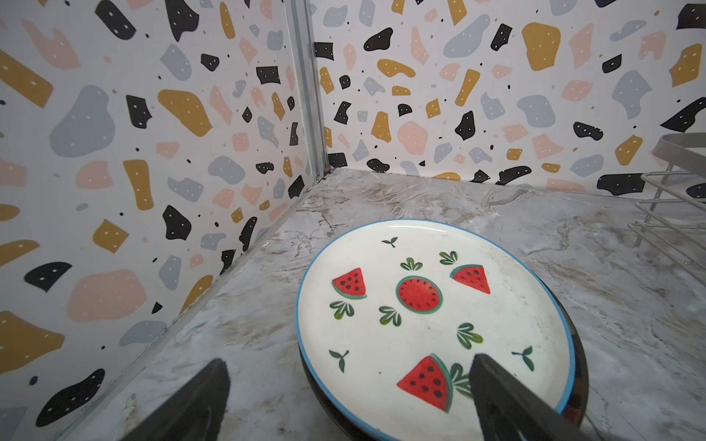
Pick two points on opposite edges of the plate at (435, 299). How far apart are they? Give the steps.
True size: about 19.6 cm
Opposite edges: (297, 332), (568, 327)
Apparent size = sqrt((568 - 297)^2 + (332 - 327)^2) = 271 px
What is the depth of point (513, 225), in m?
0.337
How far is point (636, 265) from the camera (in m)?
0.269
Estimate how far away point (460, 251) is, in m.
0.259
